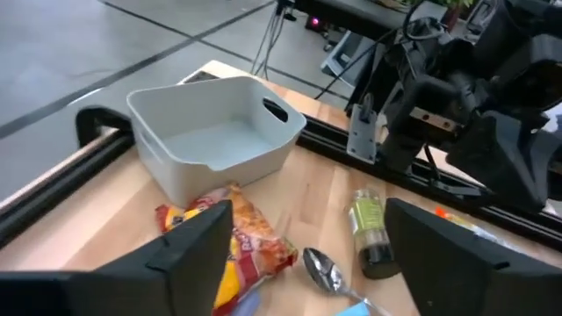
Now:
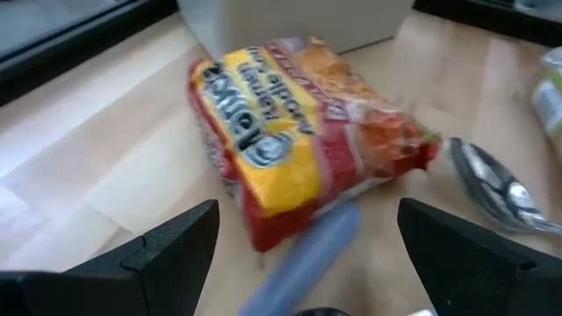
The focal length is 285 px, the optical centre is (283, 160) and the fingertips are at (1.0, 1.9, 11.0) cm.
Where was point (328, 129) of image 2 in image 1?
[242, 256]
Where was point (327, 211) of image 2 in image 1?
[243, 298]
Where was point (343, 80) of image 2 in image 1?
[249, 216]
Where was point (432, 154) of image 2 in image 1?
[294, 259]
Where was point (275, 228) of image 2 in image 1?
[220, 313]
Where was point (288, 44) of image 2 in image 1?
[217, 194]
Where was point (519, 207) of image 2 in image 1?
[334, 282]
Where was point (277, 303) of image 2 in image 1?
out of view
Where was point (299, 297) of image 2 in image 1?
out of view
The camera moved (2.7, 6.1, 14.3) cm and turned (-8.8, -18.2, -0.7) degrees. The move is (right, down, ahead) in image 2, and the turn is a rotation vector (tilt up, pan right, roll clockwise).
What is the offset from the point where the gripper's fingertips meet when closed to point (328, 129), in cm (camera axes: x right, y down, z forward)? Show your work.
Match in image 1: (242, 256)
Lens distortion: small
With the camera's turn undone = (242, 256) rotated by (8.8, 18.2, 0.7) degrees = (332, 209)
Shift in y = 209 - 129 = 80 px
Pixels from centre = 209 - 160 = 49 px
Depth = (focal length * move down - pixels from centre * move ahead) / shift = (285 * 6.1 - 49 * 14.3) / 80 = (1738.5 - 700.7) / 80 = 1037.8 / 80 = 13.0 cm
Right of the camera = (x - centre x) * depth / focal length = (328 - 283) * 13.0 / 285 = 2.1 cm
Down from the camera = (y - centre y) * depth / focal length = (129 - 160) * 13.0 / 285 = -1.4 cm
Offset = (right, down, depth) - fingertips = (2.1, -1.4, 13.0) - (1.0, 1.9, 11.0) = (1.1, -3.3, 2.0) cm
Is that point where the fingertips would close? no
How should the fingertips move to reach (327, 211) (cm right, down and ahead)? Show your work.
Match in image 1: (243, 298)
Lens distortion: small
With the camera's turn undone = (243, 298) rotated by (8.8, 18.2, 0.7) degrees = (333, 248)
Shift in y = 248 - 211 = 37 px
Pixels from centre = 248 - 160 = 88 px
Depth = (focal length * move down - pixels from centre * move ahead) / shift = (285 * 6.1 - 88 * 14.3) / 37 = (1738.5 - 1258.4) / 37 = 480.1 / 37 = 13.0 cm
Right of the camera = (x - centre x) * depth / focal length = (327 - 283) * 13.0 / 285 = 2.0 cm
Down from the camera = (y - centre y) * depth / focal length = (211 - 160) * 13.0 / 285 = 2.3 cm
Offset = (right, down, depth) - fingertips = (2.0, 2.3, 13.0) - (1.0, 1.9, 11.0) = (1.0, 0.4, 2.0) cm
Is that point where the fingertips would close? no
